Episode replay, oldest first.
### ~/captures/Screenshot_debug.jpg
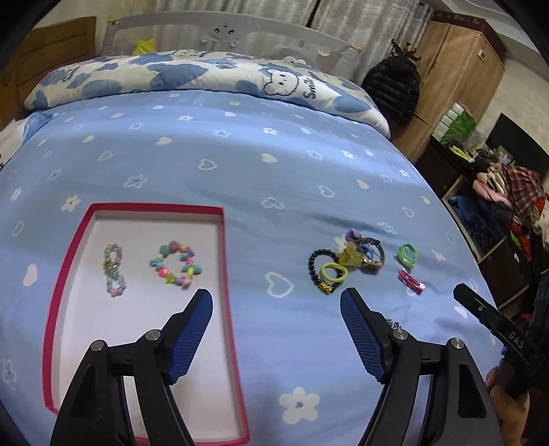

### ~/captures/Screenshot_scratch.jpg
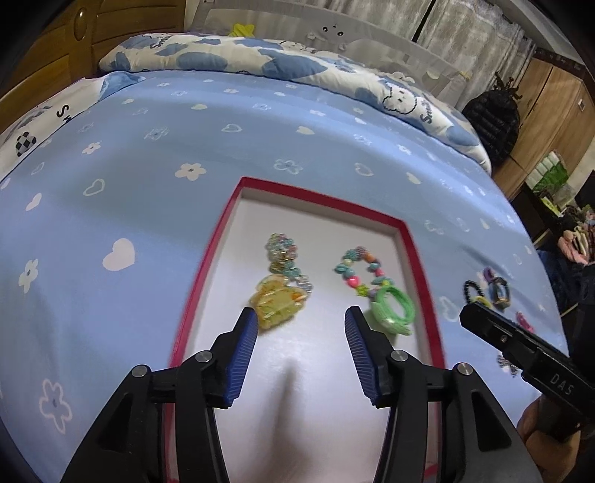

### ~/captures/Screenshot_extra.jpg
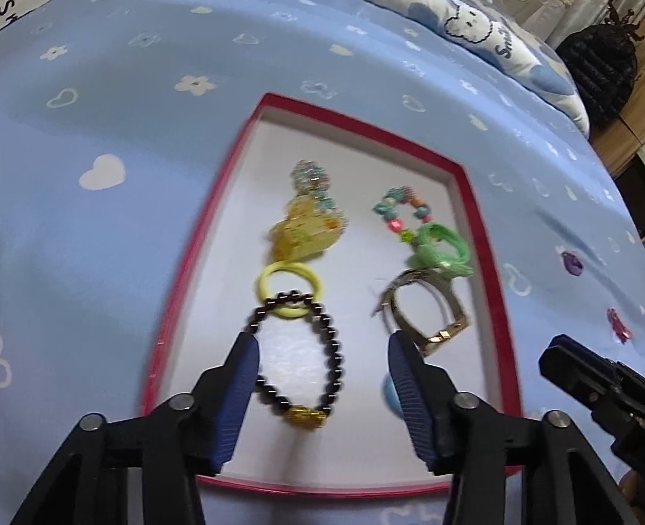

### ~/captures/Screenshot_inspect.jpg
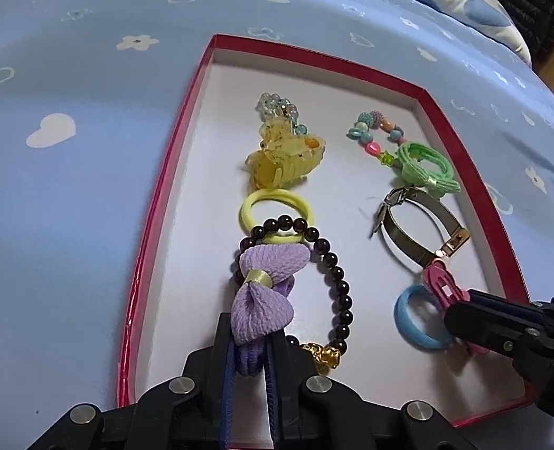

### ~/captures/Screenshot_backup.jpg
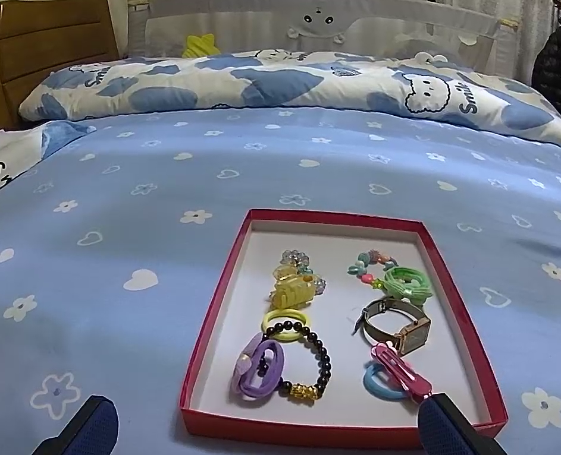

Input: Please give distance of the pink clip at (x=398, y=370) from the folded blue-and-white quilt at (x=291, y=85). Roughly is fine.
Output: About 98 cm
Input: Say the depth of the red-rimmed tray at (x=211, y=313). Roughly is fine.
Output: About 27 cm
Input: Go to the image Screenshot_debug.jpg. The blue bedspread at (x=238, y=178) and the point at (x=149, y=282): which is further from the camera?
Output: The blue bedspread at (x=238, y=178)
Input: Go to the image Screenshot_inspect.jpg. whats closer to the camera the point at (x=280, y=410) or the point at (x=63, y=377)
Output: The point at (x=280, y=410)
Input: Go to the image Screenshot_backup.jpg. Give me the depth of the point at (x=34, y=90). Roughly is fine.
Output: About 108 cm
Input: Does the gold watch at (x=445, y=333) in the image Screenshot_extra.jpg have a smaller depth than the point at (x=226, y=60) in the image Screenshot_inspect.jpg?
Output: Yep
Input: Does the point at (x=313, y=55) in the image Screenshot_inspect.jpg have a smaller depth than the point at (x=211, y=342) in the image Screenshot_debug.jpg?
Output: Nope
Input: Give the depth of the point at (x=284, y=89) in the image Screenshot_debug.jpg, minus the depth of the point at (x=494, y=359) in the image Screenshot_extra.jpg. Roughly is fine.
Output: 62 cm
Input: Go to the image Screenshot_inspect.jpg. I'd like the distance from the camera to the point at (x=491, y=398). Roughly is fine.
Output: About 14 cm
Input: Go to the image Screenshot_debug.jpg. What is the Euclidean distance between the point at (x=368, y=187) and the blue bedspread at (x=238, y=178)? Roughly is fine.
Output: About 33 cm
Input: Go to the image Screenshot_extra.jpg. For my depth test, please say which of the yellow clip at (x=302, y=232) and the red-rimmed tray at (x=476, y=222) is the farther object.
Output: The red-rimmed tray
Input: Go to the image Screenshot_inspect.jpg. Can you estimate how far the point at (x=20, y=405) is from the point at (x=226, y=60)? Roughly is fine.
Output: About 28 cm
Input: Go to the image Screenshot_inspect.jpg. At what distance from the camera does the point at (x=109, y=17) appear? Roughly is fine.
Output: About 29 cm
